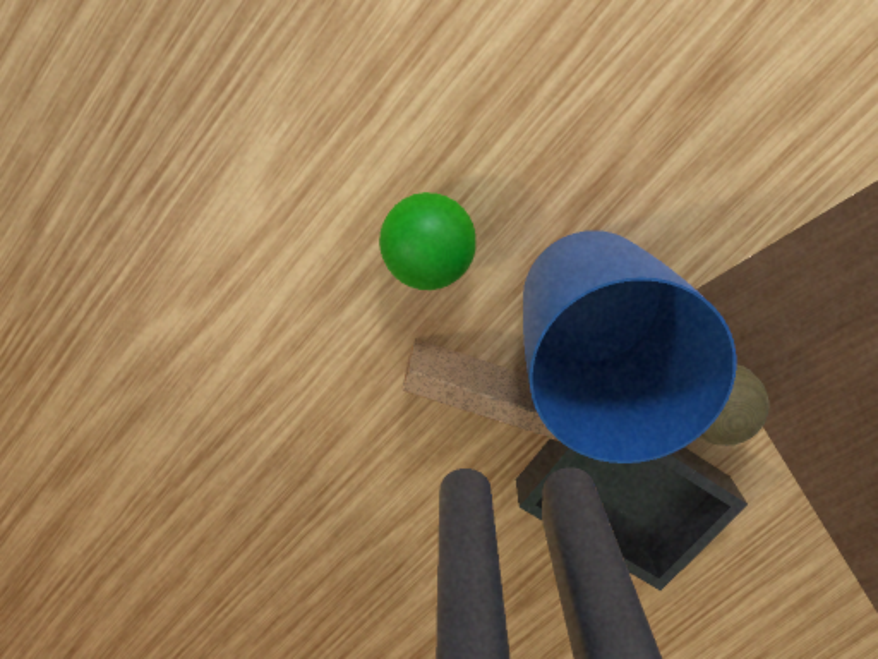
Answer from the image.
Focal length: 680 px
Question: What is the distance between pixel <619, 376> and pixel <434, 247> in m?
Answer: 0.107

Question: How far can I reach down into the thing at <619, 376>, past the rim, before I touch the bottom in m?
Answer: 0.084

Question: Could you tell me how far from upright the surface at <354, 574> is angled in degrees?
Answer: 90

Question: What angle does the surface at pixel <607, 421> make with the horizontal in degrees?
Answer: 88

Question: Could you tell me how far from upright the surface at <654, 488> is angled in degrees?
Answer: 90

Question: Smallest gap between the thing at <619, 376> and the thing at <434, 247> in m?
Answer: 0.027

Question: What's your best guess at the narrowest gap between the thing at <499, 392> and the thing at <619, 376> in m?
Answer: 0.014

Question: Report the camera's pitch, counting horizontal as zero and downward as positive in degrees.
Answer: 69

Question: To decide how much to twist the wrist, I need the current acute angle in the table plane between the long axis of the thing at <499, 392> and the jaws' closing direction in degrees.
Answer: 20

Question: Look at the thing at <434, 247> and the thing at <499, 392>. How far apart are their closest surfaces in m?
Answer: 0.033

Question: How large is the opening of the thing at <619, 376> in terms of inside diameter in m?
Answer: 0.071

